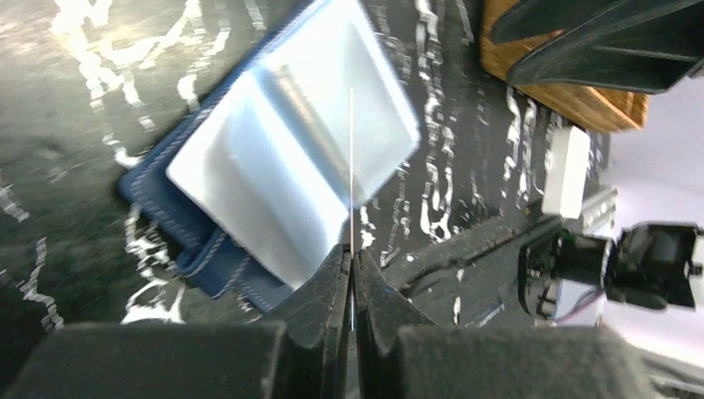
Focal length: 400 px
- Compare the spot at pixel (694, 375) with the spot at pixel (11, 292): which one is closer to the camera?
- The spot at pixel (11, 292)
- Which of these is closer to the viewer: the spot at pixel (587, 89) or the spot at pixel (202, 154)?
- The spot at pixel (202, 154)
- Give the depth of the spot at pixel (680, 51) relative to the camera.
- 18.1 centimetres
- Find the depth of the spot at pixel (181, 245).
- 17.3 centimetres
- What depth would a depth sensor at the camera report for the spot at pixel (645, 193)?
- 66.5 centimetres
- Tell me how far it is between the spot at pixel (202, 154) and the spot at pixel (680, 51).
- 21.7 centimetres
